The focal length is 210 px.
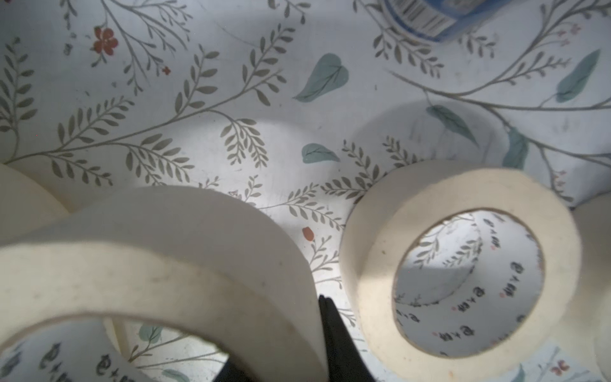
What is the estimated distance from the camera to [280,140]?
127 mm

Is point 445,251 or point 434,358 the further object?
point 445,251

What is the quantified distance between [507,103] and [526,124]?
0.018 metres

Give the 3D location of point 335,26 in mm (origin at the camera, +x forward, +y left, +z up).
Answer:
(116, -22, 81)

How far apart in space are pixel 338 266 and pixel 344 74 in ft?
0.366

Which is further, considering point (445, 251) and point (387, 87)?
point (445, 251)

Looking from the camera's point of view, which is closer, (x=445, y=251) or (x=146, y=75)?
(x=146, y=75)

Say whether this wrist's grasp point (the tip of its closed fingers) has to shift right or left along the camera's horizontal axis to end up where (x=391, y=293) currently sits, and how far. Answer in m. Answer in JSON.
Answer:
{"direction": "right", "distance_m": 0.048}

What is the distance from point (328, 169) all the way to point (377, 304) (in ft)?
0.237

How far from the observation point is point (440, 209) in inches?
3.92

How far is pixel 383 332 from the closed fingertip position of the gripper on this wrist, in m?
0.053

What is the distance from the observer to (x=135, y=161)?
127 millimetres

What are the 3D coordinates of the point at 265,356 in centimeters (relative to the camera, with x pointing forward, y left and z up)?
(5.3, 0.8, -3.9)

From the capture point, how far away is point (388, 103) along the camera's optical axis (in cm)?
12.4

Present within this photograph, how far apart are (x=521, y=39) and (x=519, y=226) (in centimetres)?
9.7

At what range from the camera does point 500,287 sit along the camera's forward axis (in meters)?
0.130

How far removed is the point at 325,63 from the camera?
0.119m

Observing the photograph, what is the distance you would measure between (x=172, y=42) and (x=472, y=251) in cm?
22.1

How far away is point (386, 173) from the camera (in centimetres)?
13.2

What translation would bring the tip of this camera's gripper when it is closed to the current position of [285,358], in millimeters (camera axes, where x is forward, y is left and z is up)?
(-41, 3, 10)

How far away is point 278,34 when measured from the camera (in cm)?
11.6

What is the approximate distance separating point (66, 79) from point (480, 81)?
0.232 meters

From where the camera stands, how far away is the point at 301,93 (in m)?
0.122

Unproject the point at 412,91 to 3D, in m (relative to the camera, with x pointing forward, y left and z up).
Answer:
(0.123, -0.067, 0.052)

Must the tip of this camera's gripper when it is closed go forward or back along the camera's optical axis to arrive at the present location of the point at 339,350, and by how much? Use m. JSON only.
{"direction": "back", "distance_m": 0.033}
